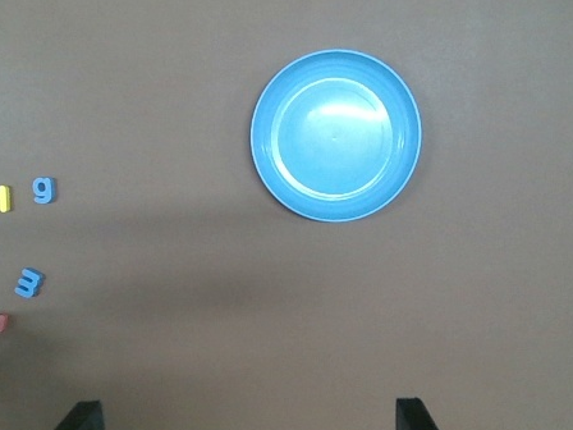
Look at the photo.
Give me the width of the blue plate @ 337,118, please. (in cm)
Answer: 19.6 cm
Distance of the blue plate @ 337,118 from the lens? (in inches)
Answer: 23.2 in
